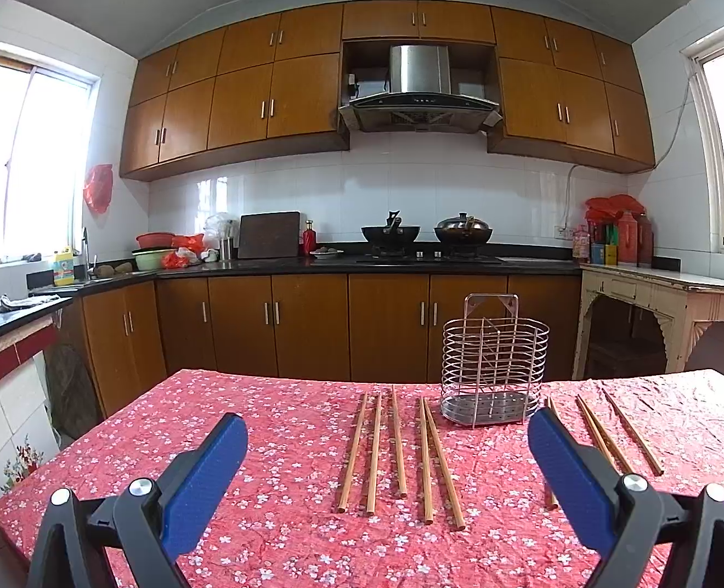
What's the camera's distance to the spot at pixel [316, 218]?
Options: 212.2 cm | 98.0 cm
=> 212.2 cm
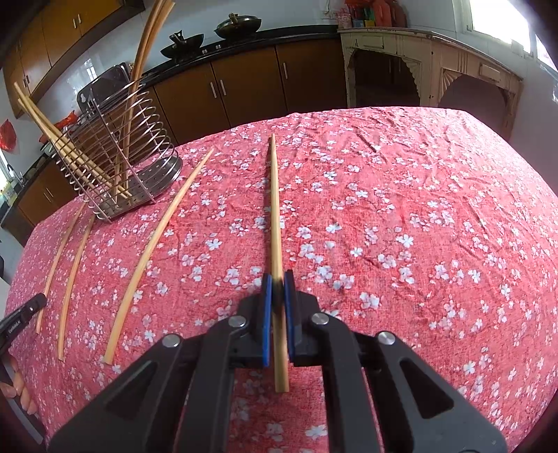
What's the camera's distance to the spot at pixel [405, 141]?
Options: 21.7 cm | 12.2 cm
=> 21.7 cm
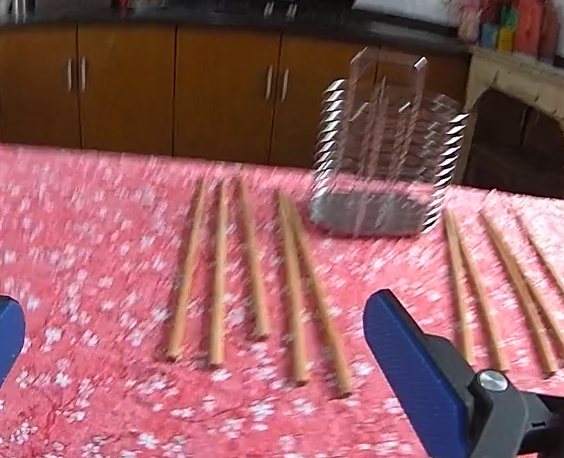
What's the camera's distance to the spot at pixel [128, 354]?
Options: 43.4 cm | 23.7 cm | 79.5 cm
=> 23.7 cm
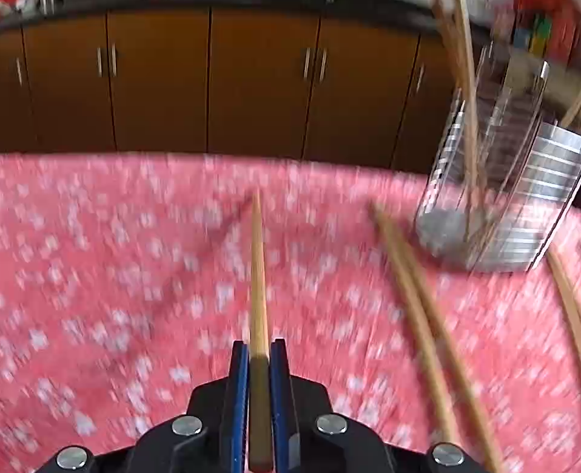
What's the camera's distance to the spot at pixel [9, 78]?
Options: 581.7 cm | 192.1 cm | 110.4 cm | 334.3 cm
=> 110.4 cm
